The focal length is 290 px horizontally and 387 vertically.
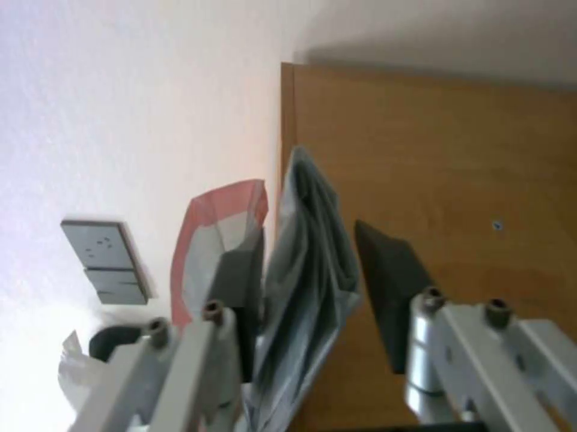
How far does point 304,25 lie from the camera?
28.7 centimetres

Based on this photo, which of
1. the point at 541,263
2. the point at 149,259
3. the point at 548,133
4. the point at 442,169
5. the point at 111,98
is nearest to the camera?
the point at 541,263

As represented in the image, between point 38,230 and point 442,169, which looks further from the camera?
point 38,230

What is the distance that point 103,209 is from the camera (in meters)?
0.43

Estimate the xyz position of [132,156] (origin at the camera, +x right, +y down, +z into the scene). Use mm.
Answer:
(-200, -59, 374)

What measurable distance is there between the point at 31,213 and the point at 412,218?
51.9 centimetres

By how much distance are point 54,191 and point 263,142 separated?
301 mm

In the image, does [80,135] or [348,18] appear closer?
[348,18]

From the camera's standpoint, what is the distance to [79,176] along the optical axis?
392 mm

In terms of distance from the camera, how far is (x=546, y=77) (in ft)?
1.07

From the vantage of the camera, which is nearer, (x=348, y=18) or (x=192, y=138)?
(x=348, y=18)

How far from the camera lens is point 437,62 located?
1.028 feet

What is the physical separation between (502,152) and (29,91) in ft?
1.59

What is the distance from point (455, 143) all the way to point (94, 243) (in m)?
0.51

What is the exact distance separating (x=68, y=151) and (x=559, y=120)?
1.840ft

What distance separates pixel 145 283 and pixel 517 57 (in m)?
0.60

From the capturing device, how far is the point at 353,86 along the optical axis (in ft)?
0.95

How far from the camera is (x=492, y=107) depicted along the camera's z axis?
0.967 ft

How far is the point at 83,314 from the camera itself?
59.6cm

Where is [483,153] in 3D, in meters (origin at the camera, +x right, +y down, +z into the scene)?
(0.169, -0.042, 0.253)

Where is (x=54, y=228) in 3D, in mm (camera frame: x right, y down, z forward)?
(-362, 13, 450)

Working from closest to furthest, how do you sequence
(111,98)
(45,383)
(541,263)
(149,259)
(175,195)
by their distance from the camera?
(541,263)
(111,98)
(175,195)
(149,259)
(45,383)

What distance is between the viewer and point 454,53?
1.009 ft
